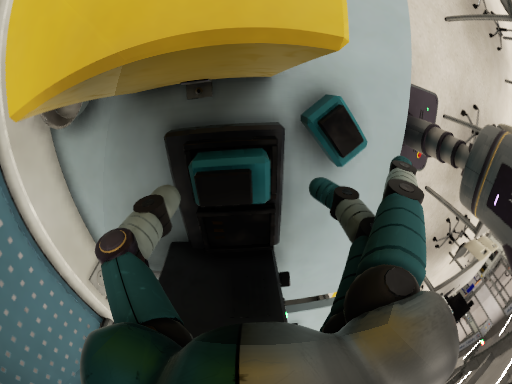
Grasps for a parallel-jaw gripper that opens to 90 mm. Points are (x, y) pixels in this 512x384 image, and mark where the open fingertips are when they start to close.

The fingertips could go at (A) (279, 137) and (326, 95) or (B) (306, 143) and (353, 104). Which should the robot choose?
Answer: B

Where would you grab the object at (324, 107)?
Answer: [[313, 148], [355, 113]]

